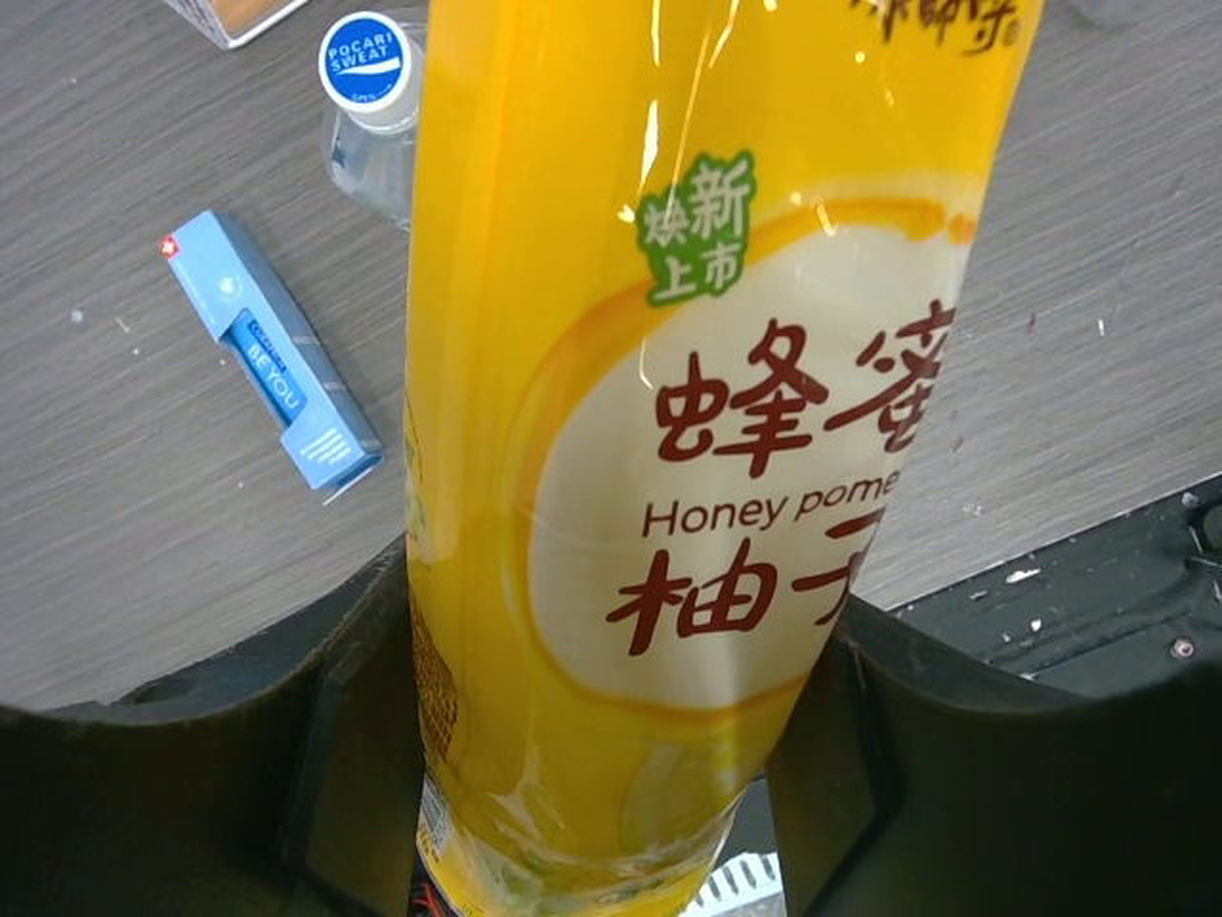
Is the small blue box at <239, 297> small enough across to fit between gripper fingers set to 0.018 meters?
(a) No (b) Yes
a
The small blue box at <239, 297> won't move. To reach it, does the blue label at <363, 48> go up or down in the image?
(a) down (b) up
a
When the small blue box at <239, 297> is moved over to the blue label, does it end up farther from the camera or closer to it?
(a) closer (b) farther
a
